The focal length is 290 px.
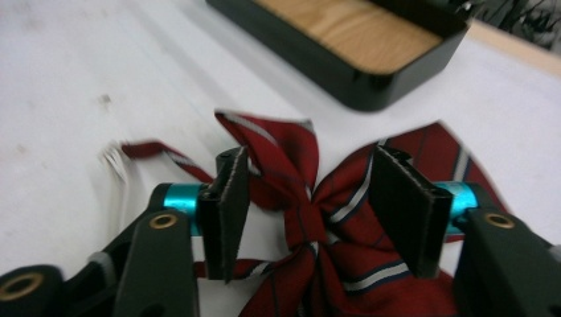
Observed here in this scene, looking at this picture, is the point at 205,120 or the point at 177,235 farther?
the point at 205,120

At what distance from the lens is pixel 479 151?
156 mm

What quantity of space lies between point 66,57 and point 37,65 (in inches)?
0.73

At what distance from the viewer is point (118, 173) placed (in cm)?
14.5

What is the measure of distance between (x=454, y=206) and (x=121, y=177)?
0.14 m

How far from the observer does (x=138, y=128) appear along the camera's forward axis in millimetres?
164

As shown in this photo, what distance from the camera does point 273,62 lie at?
202 mm

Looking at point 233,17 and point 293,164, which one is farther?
point 233,17

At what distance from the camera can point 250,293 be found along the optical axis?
111 millimetres

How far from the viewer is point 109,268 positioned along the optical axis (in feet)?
0.21

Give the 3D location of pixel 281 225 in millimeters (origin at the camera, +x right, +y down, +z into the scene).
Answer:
(0, 30, 128)

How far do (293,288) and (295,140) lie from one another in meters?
0.08

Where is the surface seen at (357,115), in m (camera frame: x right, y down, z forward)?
(0.046, -0.025, 0.171)

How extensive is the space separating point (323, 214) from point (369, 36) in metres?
0.14

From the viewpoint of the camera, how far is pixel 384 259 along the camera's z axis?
100 mm

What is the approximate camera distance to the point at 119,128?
0.16 m

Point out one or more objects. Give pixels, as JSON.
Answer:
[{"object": "red bow tie", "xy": [311, 198]}]

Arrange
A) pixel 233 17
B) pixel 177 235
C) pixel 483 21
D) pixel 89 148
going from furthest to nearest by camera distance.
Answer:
pixel 483 21, pixel 233 17, pixel 89 148, pixel 177 235
